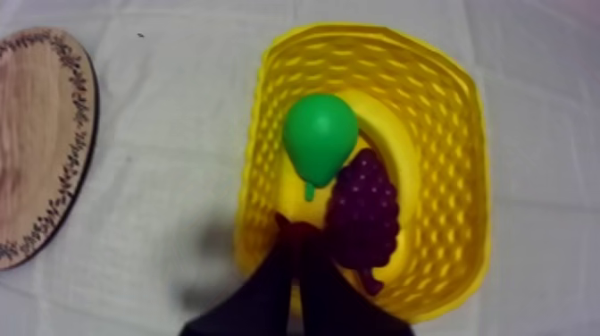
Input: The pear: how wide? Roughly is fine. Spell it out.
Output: sixty-two millimetres
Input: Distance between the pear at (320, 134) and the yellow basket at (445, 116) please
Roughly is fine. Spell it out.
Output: one hundred eighteen millimetres
